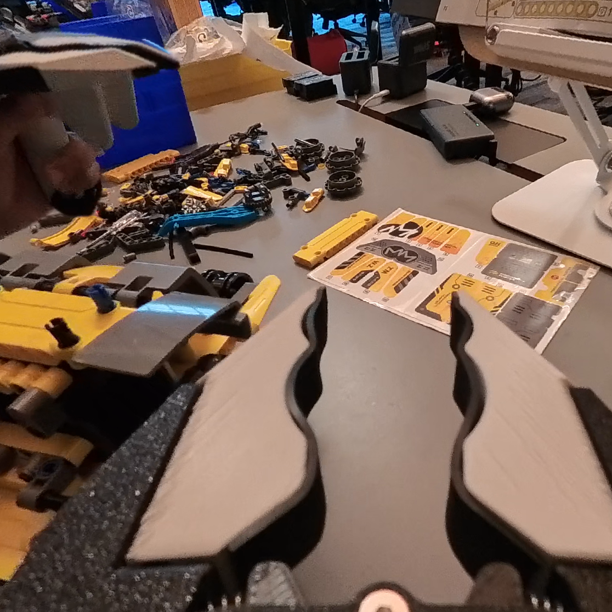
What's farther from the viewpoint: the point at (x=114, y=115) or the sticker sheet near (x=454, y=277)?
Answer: point at (x=114, y=115)
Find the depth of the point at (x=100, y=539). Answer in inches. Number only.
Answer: 2.7
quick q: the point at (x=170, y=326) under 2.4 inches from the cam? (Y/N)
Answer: N
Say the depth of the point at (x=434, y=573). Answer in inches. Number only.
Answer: 6.8
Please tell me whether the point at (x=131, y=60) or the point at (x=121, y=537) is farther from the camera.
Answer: point at (x=131, y=60)
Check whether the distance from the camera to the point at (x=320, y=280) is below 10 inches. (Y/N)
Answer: N
